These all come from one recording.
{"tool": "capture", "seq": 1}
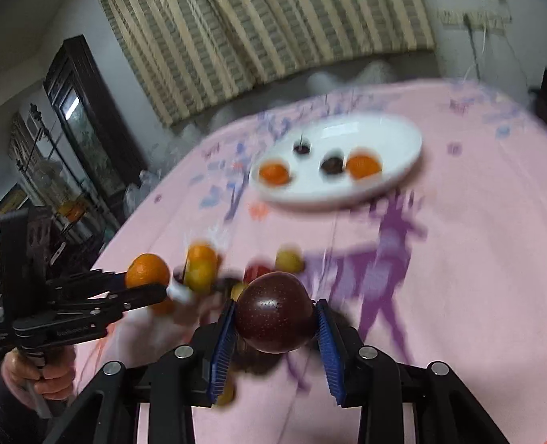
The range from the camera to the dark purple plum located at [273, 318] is 99 millimetres.
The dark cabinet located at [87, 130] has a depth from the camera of 1263 millimetres.
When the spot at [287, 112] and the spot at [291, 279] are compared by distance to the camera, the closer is the spot at [291, 279].
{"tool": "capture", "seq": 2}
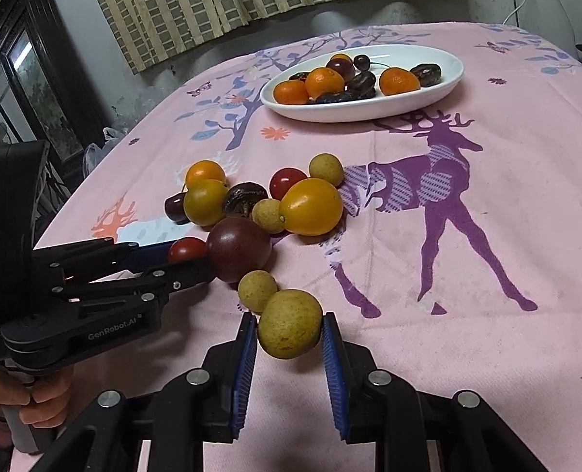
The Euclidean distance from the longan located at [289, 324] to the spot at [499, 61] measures 483 millimetres.
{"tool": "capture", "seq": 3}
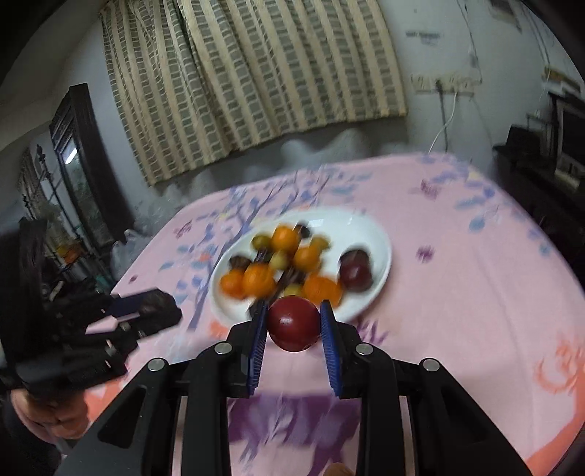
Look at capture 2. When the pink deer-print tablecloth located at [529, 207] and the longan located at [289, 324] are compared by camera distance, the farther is the pink deer-print tablecloth.
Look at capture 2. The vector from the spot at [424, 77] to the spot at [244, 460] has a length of 380 millimetres.
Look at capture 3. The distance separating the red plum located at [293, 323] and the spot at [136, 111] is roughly 1407 millimetres.
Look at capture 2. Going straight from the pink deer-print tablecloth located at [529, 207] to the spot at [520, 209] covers 8 millimetres.
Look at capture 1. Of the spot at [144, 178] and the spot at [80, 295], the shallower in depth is the spot at [80, 295].
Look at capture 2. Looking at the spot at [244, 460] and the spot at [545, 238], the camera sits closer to the spot at [244, 460].
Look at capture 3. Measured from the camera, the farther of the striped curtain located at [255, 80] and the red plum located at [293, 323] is the striped curtain.
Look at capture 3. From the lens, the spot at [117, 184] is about 1214 millimetres away.
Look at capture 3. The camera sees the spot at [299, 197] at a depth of 499 millimetres.
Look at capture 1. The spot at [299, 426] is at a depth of 120 millimetres.
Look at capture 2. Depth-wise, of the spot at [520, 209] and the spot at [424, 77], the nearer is the spot at [520, 209].
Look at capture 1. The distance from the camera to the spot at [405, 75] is 819 millimetres.
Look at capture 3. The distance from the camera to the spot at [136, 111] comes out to 850 millimetres.
